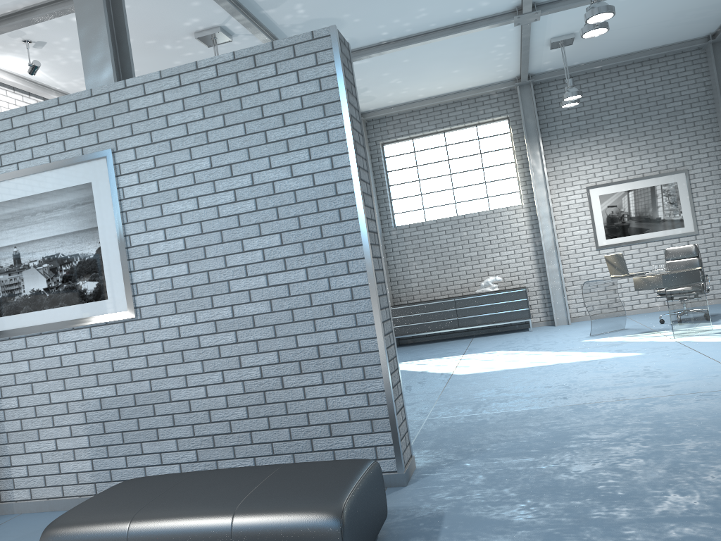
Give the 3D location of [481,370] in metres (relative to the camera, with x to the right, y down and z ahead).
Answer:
(1.30, 1.07, 6.71)

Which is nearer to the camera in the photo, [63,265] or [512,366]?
[63,265]

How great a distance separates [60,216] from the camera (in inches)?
149

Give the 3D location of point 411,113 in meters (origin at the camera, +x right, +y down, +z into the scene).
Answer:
(0.87, -2.67, 10.64)

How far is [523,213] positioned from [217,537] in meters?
8.77

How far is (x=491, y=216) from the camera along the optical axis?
1033 centimetres

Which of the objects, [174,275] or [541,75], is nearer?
[174,275]

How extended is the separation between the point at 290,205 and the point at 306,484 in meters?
1.58

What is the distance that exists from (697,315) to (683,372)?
7.42 ft

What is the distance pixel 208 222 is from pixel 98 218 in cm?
71

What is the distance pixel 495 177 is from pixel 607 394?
20.8 feet

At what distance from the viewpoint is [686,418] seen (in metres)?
3.75

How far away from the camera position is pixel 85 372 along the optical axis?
3783 millimetres

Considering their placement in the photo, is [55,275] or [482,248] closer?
[55,275]

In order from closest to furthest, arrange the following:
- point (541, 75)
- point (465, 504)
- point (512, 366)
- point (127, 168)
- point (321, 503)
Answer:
1. point (321, 503)
2. point (465, 504)
3. point (127, 168)
4. point (512, 366)
5. point (541, 75)

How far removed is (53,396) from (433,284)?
745 cm

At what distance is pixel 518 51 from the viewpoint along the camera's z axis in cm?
872

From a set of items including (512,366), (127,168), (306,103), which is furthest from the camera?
(512,366)

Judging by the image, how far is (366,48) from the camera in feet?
25.4

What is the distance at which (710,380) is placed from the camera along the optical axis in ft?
15.3

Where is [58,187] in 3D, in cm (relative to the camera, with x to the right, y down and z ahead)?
(-184, -51, 380)

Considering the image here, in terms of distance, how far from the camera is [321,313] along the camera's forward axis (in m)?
3.42

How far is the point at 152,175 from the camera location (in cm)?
366
